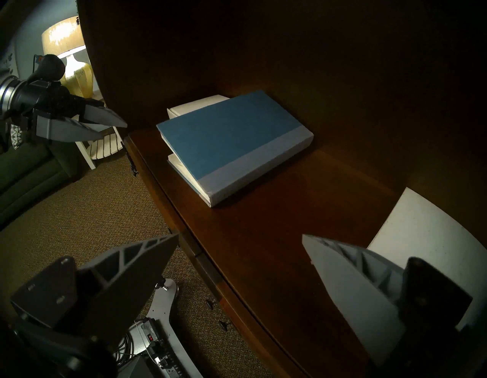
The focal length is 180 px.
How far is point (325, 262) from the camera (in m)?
0.090
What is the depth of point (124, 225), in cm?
118.8
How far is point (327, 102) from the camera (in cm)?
29.9
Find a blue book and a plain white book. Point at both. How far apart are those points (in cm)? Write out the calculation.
Blue book: pixel (224, 143), depth ~ 29.9 cm
Plain white book: pixel (418, 229), depth ~ 19.8 cm
Gap in the image plane ~ 28.4 cm
Depth gap = 29.9 - 19.8 = 10.1 cm
Distance = sqrt(gap in the image plane**2 + depth gap**2) = sqrt(28.4**2 + 10.1**2) = 30.1 cm
